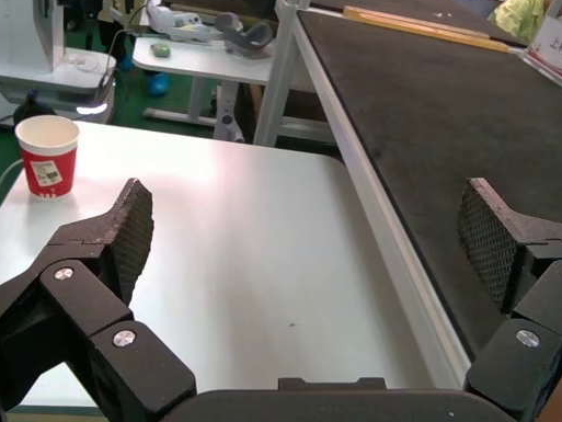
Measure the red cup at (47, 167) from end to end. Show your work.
Real span ≈ 11.9 cm
Opposite edges: (47, 115), (47, 197)
Span in the image = 197 - 115 = 82 px
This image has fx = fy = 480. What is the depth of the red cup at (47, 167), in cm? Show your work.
Distance from the camera = focal length · real span / span in the image = 480 · 11.9 / 82 = 69.7 cm
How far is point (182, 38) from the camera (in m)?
1.497
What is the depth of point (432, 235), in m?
0.439
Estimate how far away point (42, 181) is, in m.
0.677
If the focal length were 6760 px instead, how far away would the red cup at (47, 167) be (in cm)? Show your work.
Distance from the camera = focal length · real span / span in the image = 6760 · 11.9 / 82 = 981.0 cm
